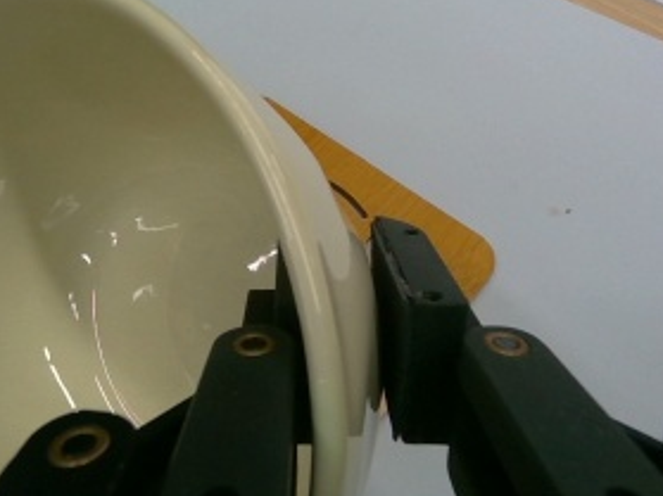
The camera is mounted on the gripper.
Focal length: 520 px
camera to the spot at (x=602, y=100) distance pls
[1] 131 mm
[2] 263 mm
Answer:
2
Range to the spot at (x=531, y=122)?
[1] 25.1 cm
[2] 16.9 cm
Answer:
1
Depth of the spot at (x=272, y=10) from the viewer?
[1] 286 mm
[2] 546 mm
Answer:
1
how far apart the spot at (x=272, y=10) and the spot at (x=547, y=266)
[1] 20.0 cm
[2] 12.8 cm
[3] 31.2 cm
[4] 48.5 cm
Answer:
1
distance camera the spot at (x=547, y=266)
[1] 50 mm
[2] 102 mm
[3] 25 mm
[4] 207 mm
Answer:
4
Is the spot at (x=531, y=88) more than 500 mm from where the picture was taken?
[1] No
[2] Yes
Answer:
1
